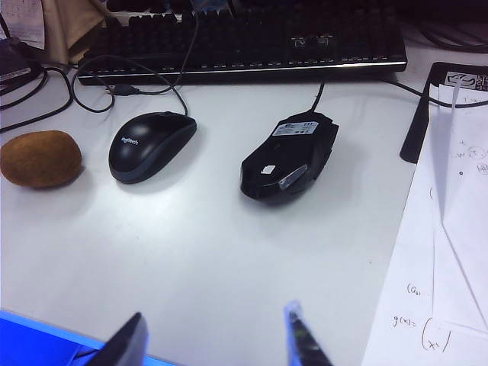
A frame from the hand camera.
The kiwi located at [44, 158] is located 296 mm from the end effector's fingertips.
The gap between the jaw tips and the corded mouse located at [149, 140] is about 272 mm.
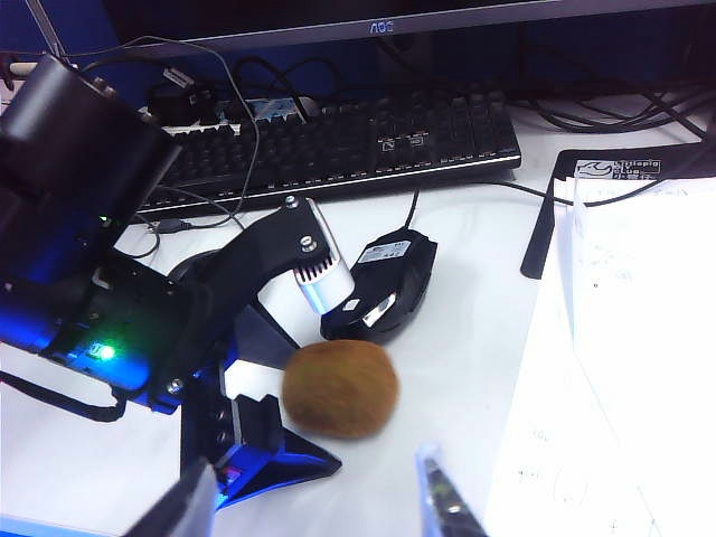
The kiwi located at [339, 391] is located 193 mm from the end effector's fingertips.
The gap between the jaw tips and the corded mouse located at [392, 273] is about 259 mm.
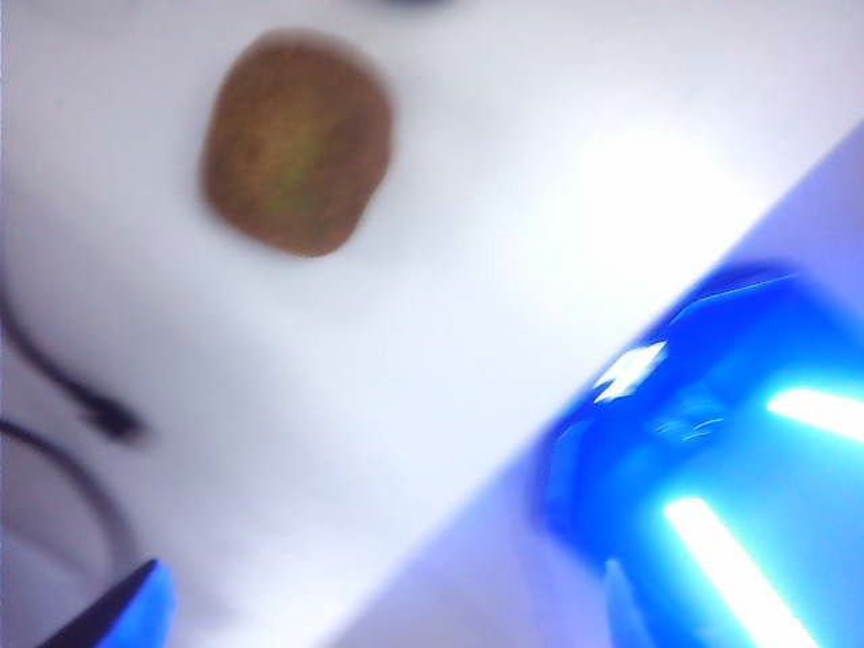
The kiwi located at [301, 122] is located 134 mm from the end effector's fingertips.
